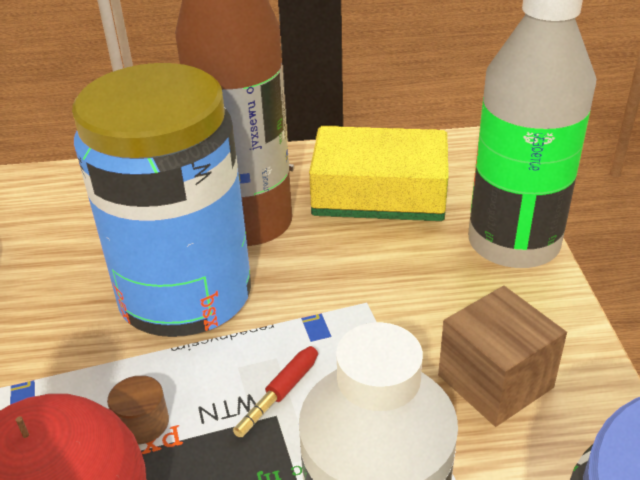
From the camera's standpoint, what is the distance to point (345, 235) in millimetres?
521

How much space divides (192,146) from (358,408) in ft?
0.550

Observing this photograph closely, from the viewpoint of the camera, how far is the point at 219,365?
1.426 ft

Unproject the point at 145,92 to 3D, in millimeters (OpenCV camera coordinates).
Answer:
(-88, -74, 396)

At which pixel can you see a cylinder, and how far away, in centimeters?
[140,407], 38.5 centimeters

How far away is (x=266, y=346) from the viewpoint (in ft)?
1.459

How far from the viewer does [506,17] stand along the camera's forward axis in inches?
107.07

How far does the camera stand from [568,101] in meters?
0.417

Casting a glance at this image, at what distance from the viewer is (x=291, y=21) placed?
6.258ft

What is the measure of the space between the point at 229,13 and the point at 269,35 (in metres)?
0.027

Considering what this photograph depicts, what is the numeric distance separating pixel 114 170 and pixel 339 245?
0.180m

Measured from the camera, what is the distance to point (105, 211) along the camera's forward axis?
39.9cm

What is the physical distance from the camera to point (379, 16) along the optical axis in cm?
276.0

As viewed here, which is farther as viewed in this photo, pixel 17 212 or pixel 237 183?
pixel 17 212

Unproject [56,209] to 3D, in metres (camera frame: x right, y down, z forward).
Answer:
(-0.186, -0.022, 0.554)

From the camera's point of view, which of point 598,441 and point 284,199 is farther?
point 284,199

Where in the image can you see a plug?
(279, 387)

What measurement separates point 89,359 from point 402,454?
232mm

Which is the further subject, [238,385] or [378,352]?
[238,385]
